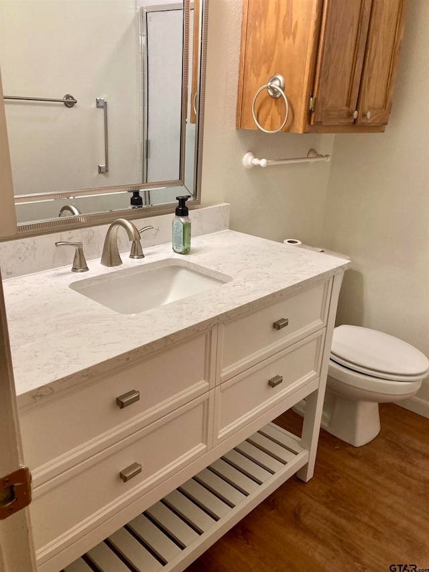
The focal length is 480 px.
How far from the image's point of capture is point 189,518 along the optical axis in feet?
4.87

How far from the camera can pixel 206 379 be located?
1199 mm

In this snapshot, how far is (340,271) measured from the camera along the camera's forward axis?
1.51m

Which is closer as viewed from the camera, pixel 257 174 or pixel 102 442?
pixel 102 442

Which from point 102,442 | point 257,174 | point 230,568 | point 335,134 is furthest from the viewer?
point 335,134

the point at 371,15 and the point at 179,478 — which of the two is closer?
the point at 179,478

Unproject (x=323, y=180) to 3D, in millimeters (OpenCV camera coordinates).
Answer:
(545, -530, 2402)

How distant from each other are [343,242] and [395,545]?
1397 millimetres

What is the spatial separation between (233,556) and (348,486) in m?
0.55

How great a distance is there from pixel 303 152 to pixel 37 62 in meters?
1.29

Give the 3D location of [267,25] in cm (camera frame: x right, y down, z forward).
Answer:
(18, -88, 162)

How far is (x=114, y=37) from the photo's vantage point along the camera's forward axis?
1358mm

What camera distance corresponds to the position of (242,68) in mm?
1724

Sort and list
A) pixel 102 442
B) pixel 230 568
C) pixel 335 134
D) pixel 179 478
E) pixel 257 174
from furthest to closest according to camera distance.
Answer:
pixel 335 134
pixel 257 174
pixel 230 568
pixel 179 478
pixel 102 442

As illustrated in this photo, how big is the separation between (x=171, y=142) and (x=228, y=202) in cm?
38

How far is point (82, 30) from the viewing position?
129cm

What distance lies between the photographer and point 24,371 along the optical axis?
2.80 ft

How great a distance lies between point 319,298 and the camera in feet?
4.96

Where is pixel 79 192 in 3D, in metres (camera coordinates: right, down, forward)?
(-0.39, -0.27, 1.39)

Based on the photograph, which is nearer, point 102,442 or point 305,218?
point 102,442

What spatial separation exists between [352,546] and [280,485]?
32cm

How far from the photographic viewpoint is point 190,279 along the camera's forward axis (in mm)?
1459

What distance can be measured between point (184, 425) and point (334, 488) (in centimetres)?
92
